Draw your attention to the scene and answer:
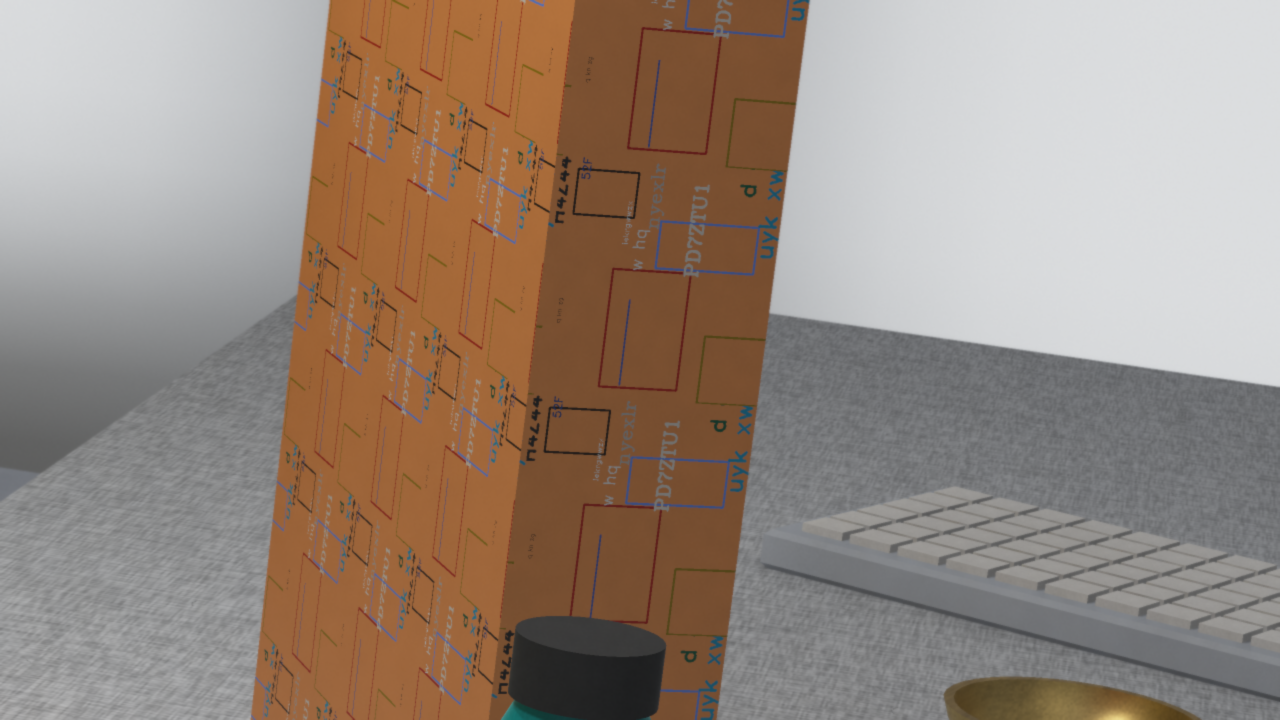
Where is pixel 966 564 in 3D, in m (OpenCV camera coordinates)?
(0.111, 0.069, 1.496)

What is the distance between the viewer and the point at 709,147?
983 mm

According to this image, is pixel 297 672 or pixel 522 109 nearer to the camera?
pixel 522 109

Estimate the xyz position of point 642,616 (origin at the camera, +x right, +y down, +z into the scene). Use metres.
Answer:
(0.001, 0.058, 1.002)

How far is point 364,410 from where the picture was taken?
1.100 metres

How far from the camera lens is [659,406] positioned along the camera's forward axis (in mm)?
992

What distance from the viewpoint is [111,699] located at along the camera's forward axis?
1263 millimetres

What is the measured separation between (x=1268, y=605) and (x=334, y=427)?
1.548 feet

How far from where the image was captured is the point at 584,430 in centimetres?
98.7

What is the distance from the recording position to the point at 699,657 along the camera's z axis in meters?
1.008

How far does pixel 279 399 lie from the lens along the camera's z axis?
1713 mm

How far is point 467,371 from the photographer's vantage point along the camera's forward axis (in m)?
1.023

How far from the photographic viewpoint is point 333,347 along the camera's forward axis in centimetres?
112.9

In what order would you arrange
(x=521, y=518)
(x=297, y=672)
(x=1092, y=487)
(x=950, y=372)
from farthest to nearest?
(x=950, y=372) → (x=1092, y=487) → (x=297, y=672) → (x=521, y=518)

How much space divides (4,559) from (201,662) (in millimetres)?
122

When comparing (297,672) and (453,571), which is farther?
(297,672)

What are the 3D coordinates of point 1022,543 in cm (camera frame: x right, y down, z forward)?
(13.3, 6.4, 154.0)

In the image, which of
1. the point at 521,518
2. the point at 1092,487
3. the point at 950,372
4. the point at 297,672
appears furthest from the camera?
the point at 950,372

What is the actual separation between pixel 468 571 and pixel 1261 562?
60.2 centimetres

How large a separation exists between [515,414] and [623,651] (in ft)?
0.444

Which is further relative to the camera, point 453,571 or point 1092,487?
point 1092,487

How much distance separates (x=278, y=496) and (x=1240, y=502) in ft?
2.181

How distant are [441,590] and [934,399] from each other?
34.22 inches
